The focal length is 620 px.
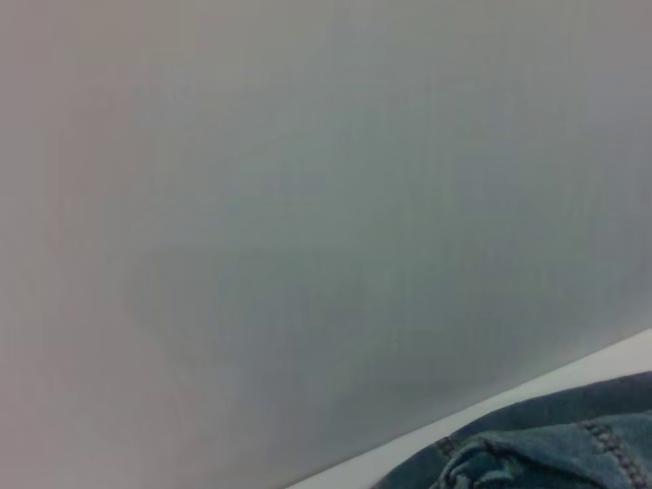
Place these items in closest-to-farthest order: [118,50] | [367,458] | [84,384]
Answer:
[118,50] → [84,384] → [367,458]

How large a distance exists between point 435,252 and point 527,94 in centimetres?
8.2

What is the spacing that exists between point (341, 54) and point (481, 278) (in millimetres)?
154

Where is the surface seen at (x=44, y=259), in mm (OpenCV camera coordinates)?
(-98, 4, 221)

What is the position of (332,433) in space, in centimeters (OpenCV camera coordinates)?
(0.7, 10.5, 35.2)

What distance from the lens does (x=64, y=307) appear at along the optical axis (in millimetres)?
235

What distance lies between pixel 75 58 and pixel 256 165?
71 millimetres

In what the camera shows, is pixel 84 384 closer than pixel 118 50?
No

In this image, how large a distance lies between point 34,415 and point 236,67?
0.545 ft

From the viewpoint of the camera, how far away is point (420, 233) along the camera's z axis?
0.29 m

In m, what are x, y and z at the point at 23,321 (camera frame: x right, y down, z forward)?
(-0.110, 0.027, 0.233)

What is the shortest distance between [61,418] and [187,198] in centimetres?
11.5

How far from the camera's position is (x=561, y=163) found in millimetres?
298

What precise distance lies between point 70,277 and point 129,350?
4.5 cm

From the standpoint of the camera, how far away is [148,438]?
294 mm

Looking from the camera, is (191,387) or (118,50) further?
(191,387)

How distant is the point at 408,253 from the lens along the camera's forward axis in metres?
0.29

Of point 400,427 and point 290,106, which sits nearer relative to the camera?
point 290,106

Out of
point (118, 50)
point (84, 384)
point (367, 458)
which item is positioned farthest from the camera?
point (367, 458)

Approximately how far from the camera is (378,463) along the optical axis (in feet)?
1.24

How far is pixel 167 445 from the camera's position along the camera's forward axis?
0.991 feet

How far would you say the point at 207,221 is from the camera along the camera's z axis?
237 mm

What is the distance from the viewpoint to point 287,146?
23.3cm
